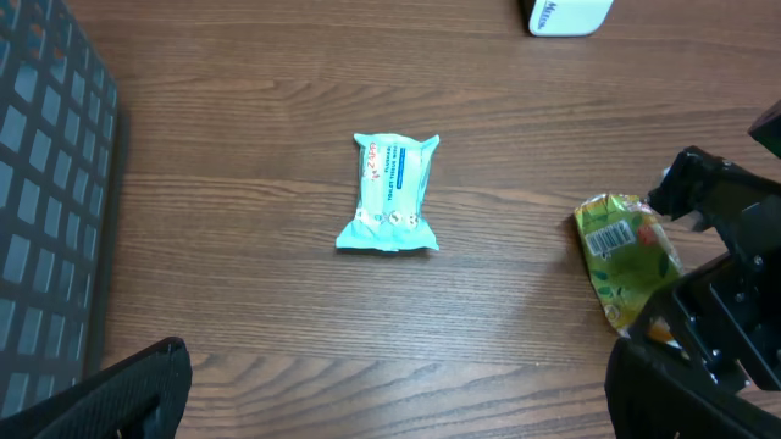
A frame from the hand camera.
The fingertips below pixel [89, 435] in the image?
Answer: No
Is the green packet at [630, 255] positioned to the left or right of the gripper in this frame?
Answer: Right
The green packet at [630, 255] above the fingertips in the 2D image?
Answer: Yes
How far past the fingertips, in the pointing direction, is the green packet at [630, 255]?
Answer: 8.1 inches
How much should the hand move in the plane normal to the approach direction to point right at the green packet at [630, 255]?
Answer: Right: 7.7 inches and down: 3.7 inches
